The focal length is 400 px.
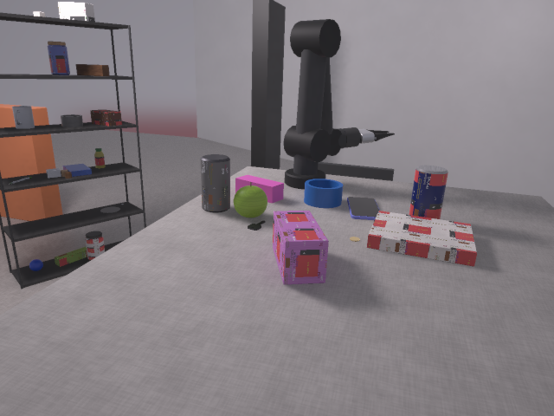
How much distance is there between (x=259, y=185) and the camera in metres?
1.00

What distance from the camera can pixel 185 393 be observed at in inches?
16.12

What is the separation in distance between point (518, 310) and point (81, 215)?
6.700 feet

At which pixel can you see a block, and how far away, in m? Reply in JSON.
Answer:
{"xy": [267, 185], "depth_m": 0.985}

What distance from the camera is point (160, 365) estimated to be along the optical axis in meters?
0.45

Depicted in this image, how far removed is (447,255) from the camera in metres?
0.71

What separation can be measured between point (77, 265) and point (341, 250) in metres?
1.75

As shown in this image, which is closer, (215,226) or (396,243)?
(396,243)

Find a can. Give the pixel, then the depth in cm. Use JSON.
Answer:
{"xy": [428, 191], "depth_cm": 85.1}

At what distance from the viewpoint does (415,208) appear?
34.64 inches

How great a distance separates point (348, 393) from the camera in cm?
41.6

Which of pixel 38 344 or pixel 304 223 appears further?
pixel 304 223

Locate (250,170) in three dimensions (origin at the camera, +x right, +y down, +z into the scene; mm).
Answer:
(-85, -122, 1302)

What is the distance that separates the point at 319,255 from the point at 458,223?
1.239 feet

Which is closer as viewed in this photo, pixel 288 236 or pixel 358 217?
pixel 288 236

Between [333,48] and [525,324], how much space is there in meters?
0.77

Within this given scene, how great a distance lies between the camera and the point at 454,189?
3.826 ft

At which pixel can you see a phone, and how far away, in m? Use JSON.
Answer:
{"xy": [363, 208], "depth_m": 0.952}

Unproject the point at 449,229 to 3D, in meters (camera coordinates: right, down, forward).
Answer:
(0.340, 0.042, 0.793)

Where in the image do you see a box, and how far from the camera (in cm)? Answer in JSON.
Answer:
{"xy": [423, 237], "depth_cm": 74.7}

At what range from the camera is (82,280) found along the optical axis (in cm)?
61.4
